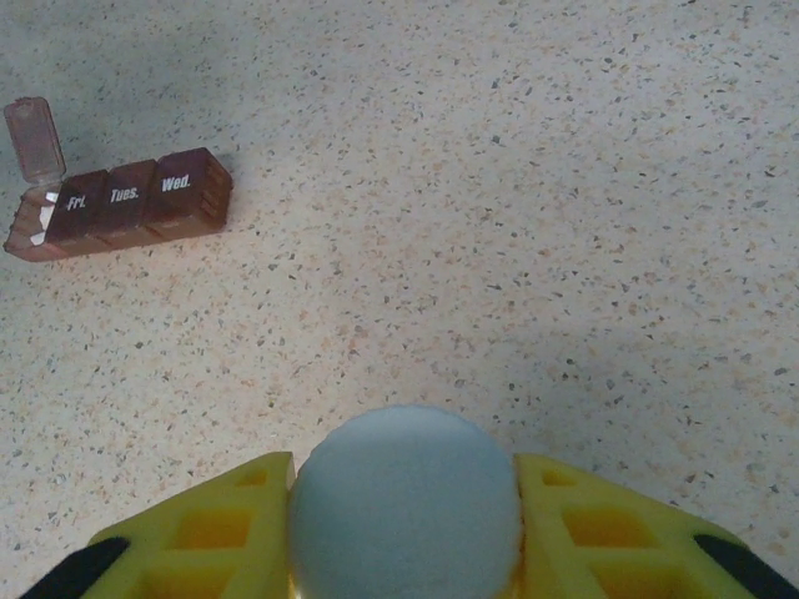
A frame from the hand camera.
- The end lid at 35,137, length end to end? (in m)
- 0.042 m, roughly.
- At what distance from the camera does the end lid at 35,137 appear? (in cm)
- Depth: 24.4 cm.
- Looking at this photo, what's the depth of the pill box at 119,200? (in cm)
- It's 22.5 cm away.
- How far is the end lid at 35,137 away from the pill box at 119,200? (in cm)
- Just about 6.7 cm.
